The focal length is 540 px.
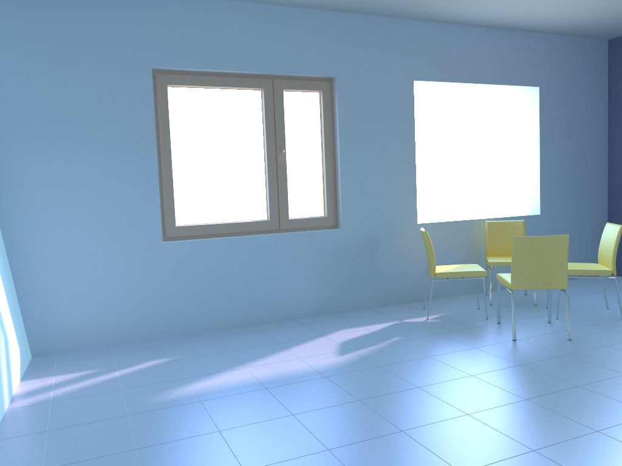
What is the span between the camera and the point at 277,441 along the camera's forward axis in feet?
7.46

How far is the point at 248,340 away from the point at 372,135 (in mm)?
2019

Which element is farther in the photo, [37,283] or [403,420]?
[37,283]

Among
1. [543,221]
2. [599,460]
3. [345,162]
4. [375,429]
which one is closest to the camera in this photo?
[599,460]

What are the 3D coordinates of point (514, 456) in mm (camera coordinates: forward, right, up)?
(2069, 783, -860)

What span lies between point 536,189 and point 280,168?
9.03 feet

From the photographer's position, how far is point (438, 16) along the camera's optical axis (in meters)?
4.65

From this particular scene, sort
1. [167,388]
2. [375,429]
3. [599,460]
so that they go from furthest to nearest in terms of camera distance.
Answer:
1. [167,388]
2. [375,429]
3. [599,460]

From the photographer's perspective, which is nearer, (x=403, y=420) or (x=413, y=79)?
(x=403, y=420)

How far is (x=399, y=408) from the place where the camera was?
2558 millimetres

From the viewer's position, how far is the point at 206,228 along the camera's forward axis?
413 cm

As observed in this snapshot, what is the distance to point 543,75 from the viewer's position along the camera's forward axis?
5339 mm

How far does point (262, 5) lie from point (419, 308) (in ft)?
9.11

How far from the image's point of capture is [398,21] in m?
4.64

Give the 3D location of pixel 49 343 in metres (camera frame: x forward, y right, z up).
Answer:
(3.69, -1.79, -0.76)

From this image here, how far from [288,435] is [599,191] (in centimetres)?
485

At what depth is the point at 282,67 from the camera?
425 cm

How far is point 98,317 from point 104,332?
0.12 metres

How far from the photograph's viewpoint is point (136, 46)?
3804 mm

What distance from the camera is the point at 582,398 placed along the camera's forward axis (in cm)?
259

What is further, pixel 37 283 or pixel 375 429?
pixel 37 283

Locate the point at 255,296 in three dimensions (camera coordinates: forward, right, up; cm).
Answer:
(426, -44, -50)

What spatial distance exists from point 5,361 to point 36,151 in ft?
4.82
